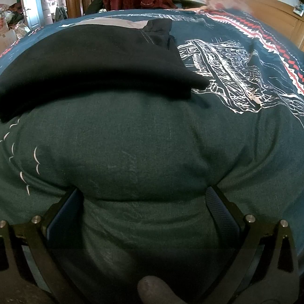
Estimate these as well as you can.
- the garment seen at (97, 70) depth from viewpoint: 3.7 in
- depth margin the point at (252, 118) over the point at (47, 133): 0.8 in
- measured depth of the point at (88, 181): 3.4 in
